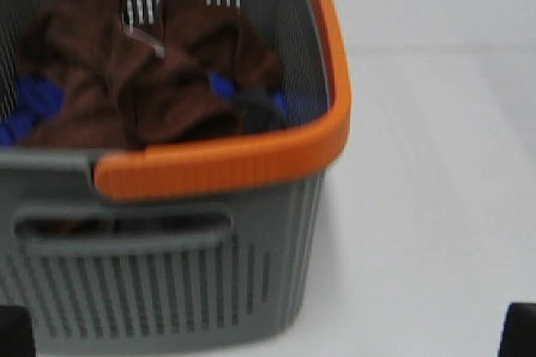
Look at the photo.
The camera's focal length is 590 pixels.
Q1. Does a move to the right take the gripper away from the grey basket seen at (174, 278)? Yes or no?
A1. yes

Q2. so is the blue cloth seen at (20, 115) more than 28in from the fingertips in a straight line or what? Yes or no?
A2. no

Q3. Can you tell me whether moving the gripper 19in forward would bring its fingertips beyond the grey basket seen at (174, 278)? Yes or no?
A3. yes

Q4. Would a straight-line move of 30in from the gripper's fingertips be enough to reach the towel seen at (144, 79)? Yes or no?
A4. yes

